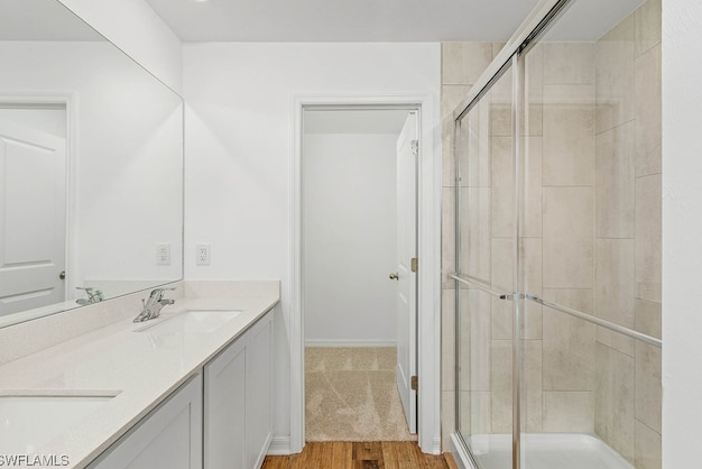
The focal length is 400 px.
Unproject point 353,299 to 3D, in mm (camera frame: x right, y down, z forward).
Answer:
(31, 723, 4458)

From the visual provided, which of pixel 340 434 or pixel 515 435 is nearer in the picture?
pixel 515 435

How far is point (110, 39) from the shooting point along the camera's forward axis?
5.67 feet

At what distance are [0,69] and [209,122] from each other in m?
1.21

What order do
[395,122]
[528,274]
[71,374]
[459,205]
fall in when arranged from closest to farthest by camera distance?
[71,374] < [528,274] < [459,205] < [395,122]

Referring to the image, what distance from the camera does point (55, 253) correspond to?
55.2 inches

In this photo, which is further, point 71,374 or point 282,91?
point 282,91

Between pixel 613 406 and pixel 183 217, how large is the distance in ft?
7.26

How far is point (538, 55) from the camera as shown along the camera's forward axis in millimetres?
1339

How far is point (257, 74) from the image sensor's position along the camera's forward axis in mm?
2348

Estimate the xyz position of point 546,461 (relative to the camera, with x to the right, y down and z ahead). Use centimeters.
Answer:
(67, 78, 137)

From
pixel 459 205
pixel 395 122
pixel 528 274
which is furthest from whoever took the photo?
pixel 395 122

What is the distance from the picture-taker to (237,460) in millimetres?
1597

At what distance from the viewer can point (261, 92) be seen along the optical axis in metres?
2.35

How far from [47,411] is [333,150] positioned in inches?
147

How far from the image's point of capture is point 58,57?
1422mm

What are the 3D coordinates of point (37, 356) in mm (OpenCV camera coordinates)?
(-1019, 395, 1289)

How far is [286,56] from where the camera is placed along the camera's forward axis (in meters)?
2.34

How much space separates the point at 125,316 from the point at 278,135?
1.26 meters

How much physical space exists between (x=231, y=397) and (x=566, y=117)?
5.00 feet

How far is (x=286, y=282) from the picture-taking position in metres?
2.35

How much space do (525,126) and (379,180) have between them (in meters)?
3.01
